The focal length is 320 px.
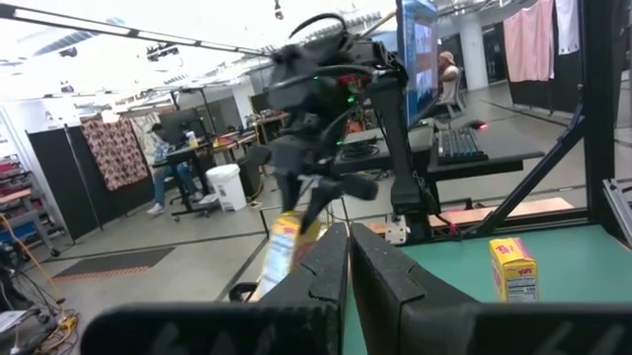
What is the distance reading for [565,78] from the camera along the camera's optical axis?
4.265 m

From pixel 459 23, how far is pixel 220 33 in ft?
11.415

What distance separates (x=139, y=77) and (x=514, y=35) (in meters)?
5.971

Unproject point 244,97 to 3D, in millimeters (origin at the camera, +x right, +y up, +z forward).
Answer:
(-1207, 1353, 5184)

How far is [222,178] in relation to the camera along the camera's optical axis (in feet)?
13.299

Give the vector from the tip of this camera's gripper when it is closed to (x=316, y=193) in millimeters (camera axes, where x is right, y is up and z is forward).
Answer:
(-13, 1, 314)

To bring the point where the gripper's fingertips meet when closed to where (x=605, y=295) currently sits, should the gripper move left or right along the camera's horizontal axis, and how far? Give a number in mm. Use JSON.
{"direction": "right", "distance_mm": 428}

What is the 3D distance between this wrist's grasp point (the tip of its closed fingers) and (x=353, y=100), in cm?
34.9

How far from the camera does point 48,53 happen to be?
4.339 meters

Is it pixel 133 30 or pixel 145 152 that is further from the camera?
pixel 145 152

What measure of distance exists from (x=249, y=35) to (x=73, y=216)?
373.1cm

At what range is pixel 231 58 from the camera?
16.651ft

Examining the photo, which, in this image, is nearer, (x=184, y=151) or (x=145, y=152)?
(x=184, y=151)

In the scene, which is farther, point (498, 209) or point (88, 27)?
point (88, 27)

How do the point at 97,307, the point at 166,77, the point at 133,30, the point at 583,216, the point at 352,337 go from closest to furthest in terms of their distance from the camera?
1. the point at 352,337
2. the point at 583,216
3. the point at 97,307
4. the point at 133,30
5. the point at 166,77

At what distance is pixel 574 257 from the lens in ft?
1.890

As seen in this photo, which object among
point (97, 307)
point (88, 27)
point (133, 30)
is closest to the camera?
point (97, 307)

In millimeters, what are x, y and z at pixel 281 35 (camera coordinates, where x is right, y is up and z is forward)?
(-568, 2243, 4910)

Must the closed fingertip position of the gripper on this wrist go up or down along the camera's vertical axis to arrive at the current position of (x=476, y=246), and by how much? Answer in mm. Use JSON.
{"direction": "down", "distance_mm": 123}

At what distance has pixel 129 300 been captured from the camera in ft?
8.707

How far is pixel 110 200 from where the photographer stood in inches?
196.35

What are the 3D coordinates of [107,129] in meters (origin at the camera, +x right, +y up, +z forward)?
(-3.220, 0.774, 4.825)

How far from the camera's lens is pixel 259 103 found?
521.3cm

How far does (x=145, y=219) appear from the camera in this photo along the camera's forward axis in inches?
192.58

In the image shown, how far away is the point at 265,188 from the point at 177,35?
2.286m

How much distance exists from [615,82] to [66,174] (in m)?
5.636

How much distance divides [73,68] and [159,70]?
113.0 centimetres
